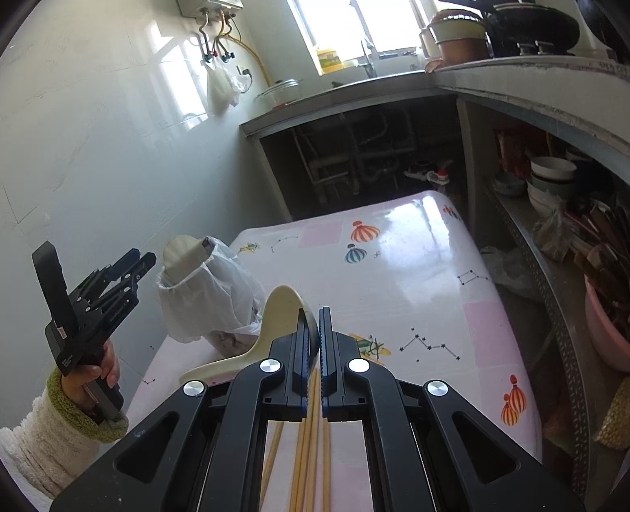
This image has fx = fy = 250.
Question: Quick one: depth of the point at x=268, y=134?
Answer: ~1153 mm.

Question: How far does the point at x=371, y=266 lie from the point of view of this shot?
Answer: ~419 mm.

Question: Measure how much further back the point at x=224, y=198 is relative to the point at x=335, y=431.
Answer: ~781 mm.

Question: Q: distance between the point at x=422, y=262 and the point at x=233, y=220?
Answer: ~867 mm.

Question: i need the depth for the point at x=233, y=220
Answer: ~1047 mm.

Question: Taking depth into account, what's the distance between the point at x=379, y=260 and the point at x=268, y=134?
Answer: ~1019 mm.

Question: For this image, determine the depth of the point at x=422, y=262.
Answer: ~382 mm.

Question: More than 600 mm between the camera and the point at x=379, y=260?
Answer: No.

